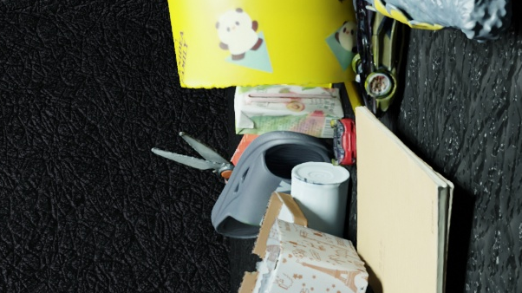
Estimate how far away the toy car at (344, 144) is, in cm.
82.2
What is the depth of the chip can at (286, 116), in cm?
104.0
